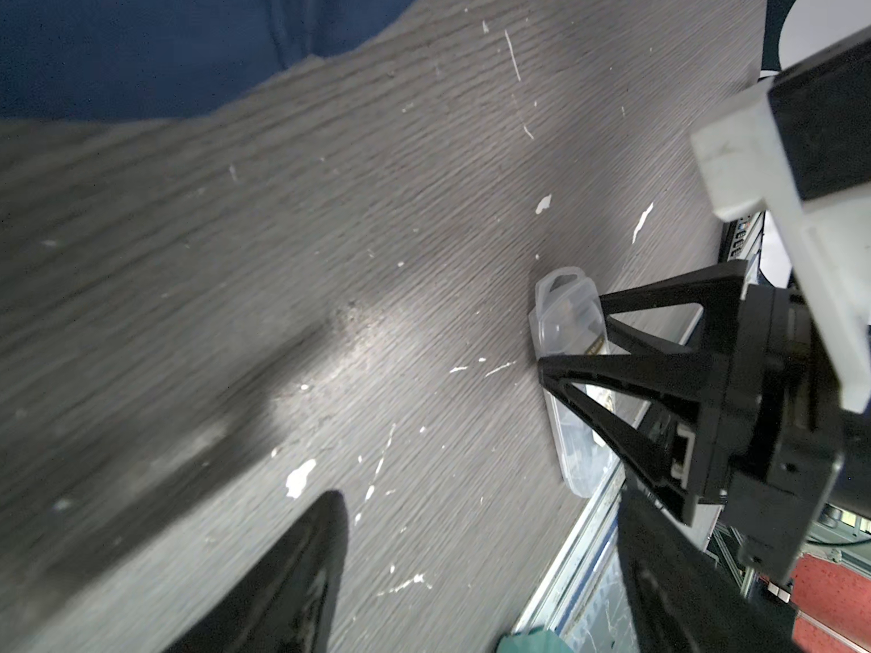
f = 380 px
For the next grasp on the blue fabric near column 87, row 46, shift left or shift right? The blue fabric near column 87, row 46? left.
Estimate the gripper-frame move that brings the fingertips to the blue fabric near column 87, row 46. Move 0.068 metres to the left, 0.095 metres up and 0.017 metres forward.
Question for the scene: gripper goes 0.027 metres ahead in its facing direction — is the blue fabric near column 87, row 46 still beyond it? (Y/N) N
